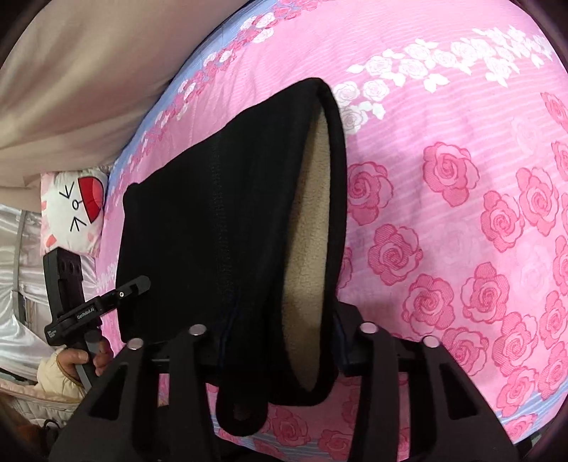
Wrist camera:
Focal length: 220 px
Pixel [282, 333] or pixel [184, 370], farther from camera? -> Pixel [282, 333]
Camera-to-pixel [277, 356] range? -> ~9.5 cm
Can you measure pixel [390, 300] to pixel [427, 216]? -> ~4.9 cm
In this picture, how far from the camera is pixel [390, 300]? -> ~10.2 cm
